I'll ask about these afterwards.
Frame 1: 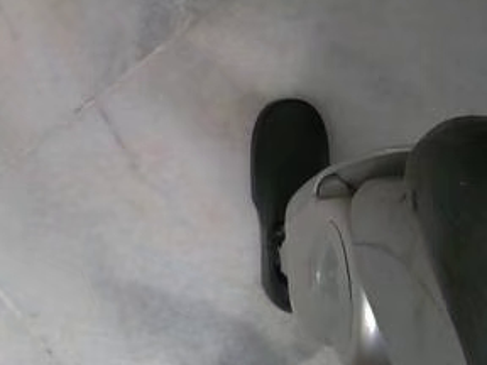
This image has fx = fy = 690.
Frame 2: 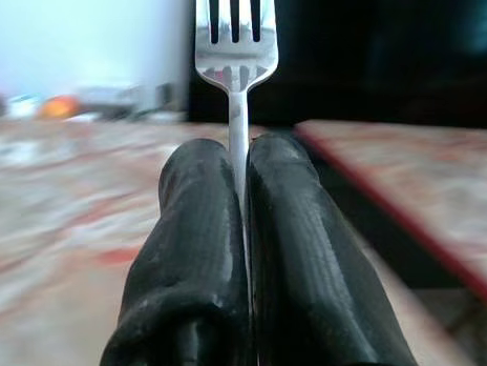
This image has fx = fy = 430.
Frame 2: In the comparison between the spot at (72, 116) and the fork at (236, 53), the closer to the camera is the fork at (236, 53).
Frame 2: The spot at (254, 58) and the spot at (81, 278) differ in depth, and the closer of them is the spot at (254, 58).
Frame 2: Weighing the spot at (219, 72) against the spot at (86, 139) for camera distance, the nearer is the spot at (219, 72).
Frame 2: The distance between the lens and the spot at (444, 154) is 85.9 centimeters.
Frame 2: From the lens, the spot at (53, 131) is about 79.5 centimeters away.
